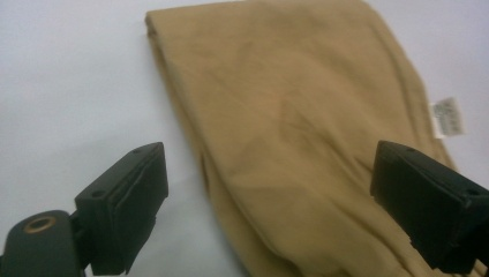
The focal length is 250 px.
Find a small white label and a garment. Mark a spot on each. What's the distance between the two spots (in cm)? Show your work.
Small white label: at (445, 115), depth ~ 16.4 cm
Garment: at (300, 115), depth ~ 14.6 cm
Difference in the image plane ~ 10.1 cm
Depth difference = 16.4 - 14.6 = 1.8 cm
Straight-line distance = sqrt(difference in the image plane**2 + depth difference**2) = sqrt(10.1**2 + 1.8**2) = 10.3 cm
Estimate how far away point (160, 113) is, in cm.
14.3
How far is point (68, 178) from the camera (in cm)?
11.7
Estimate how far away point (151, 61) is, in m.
0.16
